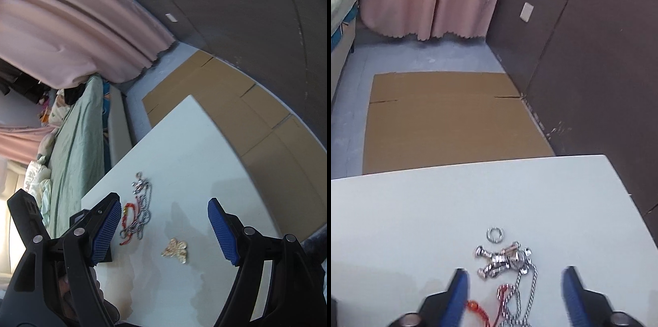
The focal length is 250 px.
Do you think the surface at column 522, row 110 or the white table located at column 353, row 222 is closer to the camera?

white table located at column 353, row 222

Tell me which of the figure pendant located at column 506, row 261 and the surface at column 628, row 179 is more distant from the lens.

surface at column 628, row 179

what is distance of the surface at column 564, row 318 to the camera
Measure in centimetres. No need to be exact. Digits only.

15

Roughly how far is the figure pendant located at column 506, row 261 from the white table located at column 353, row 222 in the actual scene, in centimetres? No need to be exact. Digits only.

12

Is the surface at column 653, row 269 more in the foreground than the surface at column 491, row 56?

Yes.

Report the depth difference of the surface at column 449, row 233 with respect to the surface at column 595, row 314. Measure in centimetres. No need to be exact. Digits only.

11

